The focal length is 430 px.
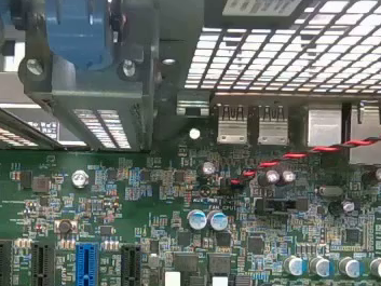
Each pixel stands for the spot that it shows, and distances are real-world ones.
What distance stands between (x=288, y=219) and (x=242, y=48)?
0.108 metres

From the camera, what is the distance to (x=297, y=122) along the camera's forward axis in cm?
19.2

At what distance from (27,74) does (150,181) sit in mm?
113

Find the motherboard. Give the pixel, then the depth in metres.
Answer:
(22, 206), 0.192 metres

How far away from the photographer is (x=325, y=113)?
18.1cm

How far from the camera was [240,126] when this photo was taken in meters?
0.189

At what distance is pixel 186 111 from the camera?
0.179 meters

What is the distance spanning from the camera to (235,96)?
17.2 cm

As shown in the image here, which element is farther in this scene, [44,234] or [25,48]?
[44,234]

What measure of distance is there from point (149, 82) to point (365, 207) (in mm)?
150

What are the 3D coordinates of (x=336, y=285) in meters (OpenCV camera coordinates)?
(0.068, 0.067, 0.200)

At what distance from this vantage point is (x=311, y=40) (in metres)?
0.111

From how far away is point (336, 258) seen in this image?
0.201 metres

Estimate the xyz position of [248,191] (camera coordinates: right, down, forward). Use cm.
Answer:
(2.7, 2.3, 20.2)

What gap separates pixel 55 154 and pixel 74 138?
0.031m

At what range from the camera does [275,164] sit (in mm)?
192

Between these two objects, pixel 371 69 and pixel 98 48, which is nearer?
pixel 98 48

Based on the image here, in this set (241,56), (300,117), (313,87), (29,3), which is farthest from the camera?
(300,117)
